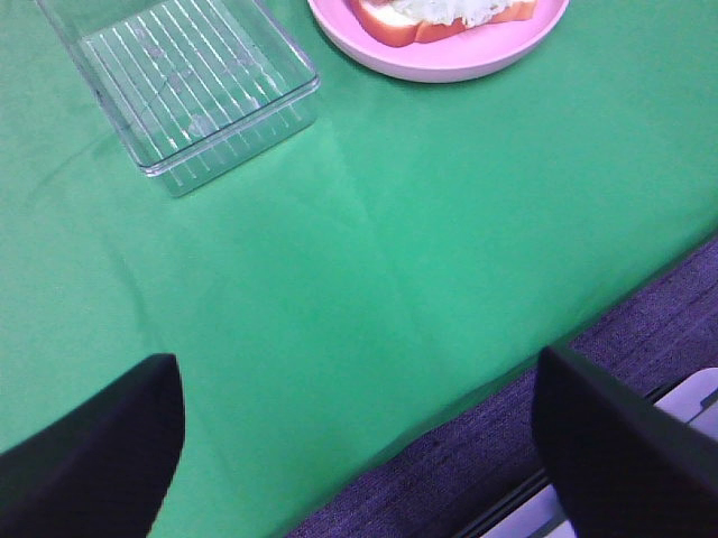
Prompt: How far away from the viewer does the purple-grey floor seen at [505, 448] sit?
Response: ~0.986m

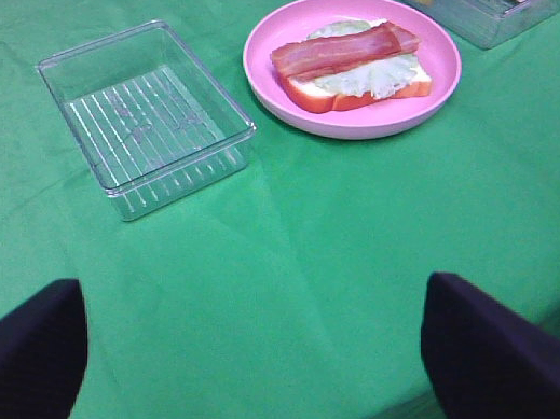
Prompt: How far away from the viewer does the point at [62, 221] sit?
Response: ~0.436m

